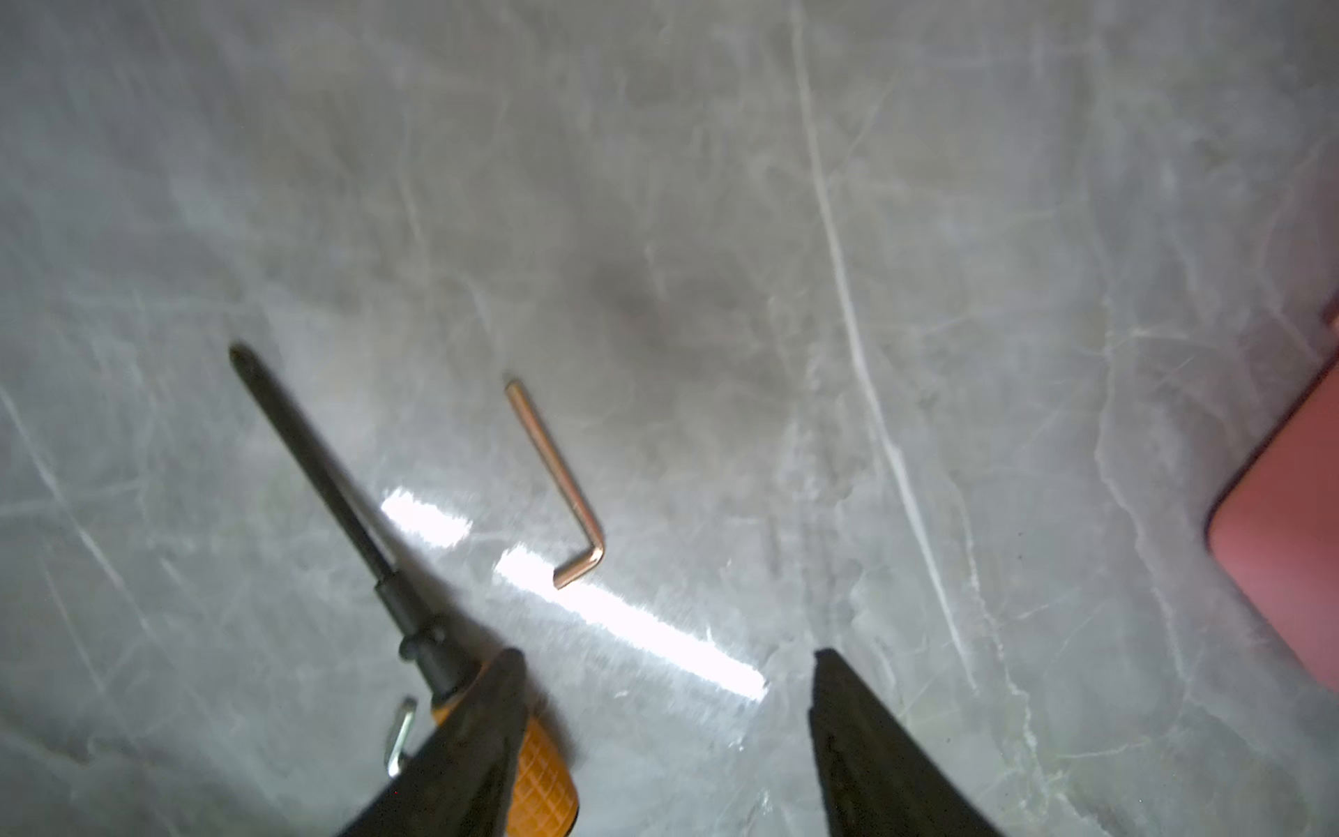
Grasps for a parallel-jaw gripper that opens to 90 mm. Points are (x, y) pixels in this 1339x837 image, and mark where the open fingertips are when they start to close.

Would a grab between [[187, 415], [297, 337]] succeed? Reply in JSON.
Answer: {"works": false, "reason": "slips"}

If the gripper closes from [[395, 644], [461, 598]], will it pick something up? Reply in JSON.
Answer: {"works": true}

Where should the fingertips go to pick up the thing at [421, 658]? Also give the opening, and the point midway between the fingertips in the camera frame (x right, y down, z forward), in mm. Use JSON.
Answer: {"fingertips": [[328, 557], [402, 510]], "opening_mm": 28, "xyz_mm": [-101, 38, 158]}

